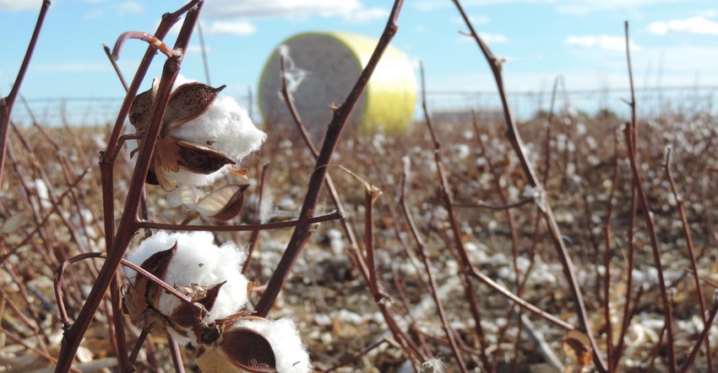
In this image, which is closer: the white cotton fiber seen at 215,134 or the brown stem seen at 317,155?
the white cotton fiber
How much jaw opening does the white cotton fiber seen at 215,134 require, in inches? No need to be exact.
around 3in
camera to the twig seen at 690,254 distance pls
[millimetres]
around 1086mm
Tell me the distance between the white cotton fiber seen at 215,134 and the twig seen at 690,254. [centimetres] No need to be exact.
around 63cm
